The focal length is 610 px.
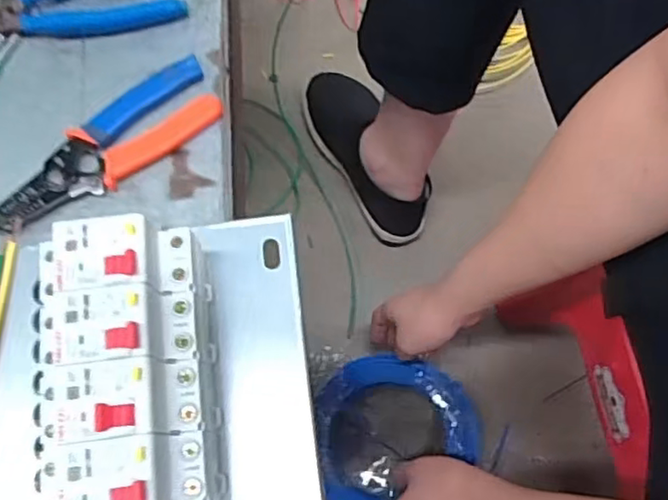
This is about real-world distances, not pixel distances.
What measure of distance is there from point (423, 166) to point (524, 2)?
0.818ft

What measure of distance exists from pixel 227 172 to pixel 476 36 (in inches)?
11.85

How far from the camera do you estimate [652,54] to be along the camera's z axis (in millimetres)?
353

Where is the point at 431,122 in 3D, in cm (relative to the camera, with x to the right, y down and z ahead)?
(11.3, -14.5, 70.4)

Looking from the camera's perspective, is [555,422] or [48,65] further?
[555,422]

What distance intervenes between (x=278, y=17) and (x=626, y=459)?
827 mm

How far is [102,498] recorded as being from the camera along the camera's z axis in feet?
0.876

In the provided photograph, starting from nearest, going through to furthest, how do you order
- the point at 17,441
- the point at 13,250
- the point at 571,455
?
the point at 17,441 < the point at 13,250 < the point at 571,455

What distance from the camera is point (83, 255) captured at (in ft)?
0.996

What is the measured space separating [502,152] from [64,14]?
64.0 cm

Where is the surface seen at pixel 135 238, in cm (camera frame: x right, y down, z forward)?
(-9.7, -0.5, 30.7)

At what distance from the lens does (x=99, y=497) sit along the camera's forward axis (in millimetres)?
267

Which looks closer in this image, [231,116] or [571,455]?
[231,116]

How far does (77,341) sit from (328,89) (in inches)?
27.64

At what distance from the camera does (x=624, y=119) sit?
1.189 ft

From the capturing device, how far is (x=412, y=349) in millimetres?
609

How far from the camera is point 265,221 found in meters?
0.382

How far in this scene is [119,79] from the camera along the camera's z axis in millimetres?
437

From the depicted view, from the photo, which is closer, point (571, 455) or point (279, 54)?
point (571, 455)

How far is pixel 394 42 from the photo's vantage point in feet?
2.034

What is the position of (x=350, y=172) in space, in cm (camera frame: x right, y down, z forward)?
(2.6, -11.1, 89.6)

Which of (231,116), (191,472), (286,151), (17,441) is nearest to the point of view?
(191,472)

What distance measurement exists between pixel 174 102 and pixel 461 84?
314mm
